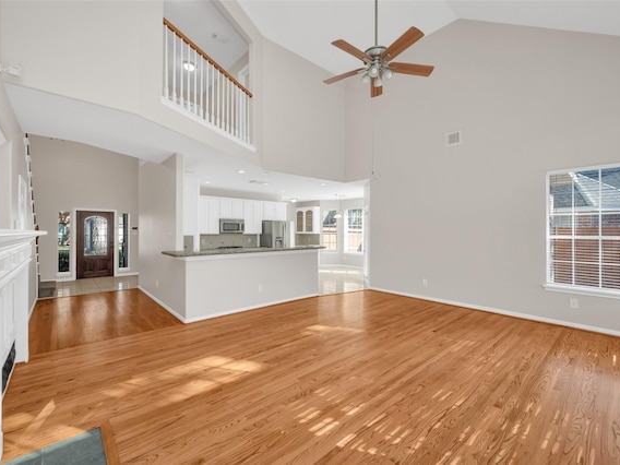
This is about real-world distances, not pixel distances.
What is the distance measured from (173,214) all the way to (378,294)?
4156 millimetres

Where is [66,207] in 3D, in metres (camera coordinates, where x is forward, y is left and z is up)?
(8.11, 6.43, 0.65)

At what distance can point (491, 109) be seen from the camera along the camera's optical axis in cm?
479

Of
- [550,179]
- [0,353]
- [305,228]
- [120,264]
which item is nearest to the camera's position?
[0,353]

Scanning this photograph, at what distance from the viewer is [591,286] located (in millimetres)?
3890

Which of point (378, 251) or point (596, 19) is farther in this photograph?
point (378, 251)

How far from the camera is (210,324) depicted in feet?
13.9

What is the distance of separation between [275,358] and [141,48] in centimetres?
354

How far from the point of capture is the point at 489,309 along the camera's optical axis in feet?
15.8

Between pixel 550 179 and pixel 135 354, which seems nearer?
pixel 135 354

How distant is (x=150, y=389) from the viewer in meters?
2.54

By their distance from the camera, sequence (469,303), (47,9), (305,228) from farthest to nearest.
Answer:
1. (305,228)
2. (469,303)
3. (47,9)

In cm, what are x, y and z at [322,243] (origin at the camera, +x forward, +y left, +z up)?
(1103, -48, -42)

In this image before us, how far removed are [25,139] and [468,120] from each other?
23.4 feet

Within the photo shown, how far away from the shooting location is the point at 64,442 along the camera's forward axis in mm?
1925

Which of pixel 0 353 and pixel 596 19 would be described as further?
pixel 596 19

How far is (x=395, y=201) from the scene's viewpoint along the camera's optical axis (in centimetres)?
619

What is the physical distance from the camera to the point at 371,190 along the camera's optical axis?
663 cm

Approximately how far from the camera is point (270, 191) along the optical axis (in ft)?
28.9

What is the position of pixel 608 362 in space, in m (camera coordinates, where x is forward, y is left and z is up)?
(2.92, -3.03, -1.32)

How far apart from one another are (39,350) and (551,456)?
15.5ft

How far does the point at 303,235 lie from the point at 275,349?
25.1 ft

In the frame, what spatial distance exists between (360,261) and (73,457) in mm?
8891
